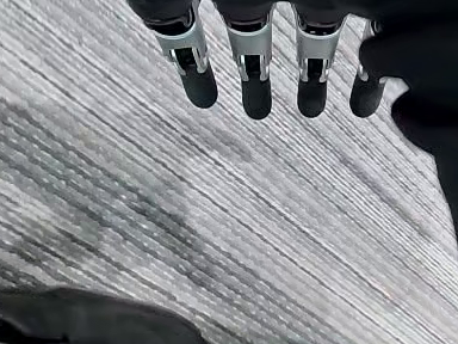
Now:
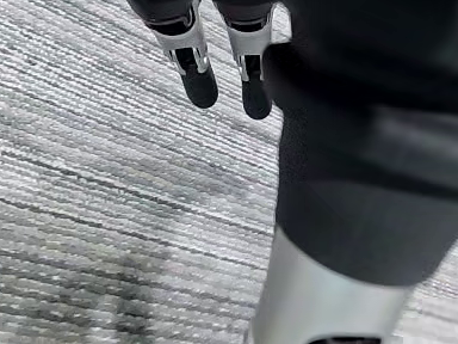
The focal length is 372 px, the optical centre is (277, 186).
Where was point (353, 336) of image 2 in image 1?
moved
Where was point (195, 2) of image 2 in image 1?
on the gripper
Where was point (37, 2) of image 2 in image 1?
hidden
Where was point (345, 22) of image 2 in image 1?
on the gripper
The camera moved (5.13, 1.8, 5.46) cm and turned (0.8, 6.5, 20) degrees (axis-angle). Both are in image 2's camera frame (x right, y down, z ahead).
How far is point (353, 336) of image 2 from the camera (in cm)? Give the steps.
Same point in image 1: it moved, so can't triangulate
Depth ≈ 6.5 cm
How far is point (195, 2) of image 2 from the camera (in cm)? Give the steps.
Same point in image 1: it moves with the camera, so can't triangulate
Depth ≈ 12.5 cm
